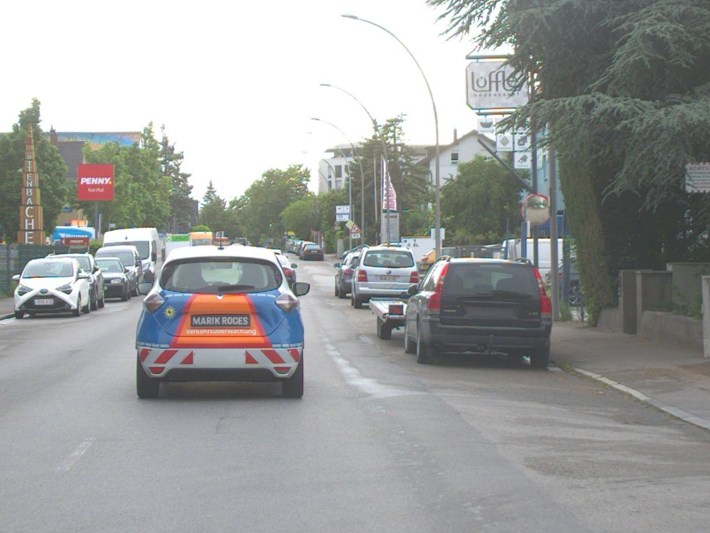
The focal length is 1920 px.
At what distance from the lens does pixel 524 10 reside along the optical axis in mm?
28782

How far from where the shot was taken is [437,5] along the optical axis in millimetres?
28378

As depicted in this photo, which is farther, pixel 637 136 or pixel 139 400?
pixel 637 136

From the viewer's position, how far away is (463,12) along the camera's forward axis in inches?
1103

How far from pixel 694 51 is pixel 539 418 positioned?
30.0ft

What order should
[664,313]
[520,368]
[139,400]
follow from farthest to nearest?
1. [664,313]
2. [520,368]
3. [139,400]

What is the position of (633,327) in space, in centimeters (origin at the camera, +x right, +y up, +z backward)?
(489, -107, -3391)

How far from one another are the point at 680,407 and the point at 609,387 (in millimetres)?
3013

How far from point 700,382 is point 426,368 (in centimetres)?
437

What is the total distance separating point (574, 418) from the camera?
18.7 m

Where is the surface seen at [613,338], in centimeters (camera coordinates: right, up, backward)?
(429, -119, -3211)

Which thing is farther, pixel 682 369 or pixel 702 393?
pixel 682 369

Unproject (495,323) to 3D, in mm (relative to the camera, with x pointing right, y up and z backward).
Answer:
(1852, -748, -25436)

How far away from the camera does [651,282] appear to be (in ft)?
109

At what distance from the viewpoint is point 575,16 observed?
28319 mm

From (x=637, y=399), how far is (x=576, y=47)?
9319mm

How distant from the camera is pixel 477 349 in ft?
84.5

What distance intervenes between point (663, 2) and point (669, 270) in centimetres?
777

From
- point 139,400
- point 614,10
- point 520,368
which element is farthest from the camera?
point 614,10

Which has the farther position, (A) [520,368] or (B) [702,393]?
(A) [520,368]

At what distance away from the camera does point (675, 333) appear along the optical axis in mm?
29956

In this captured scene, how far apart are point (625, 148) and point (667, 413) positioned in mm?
10043

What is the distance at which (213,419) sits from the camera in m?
18.1
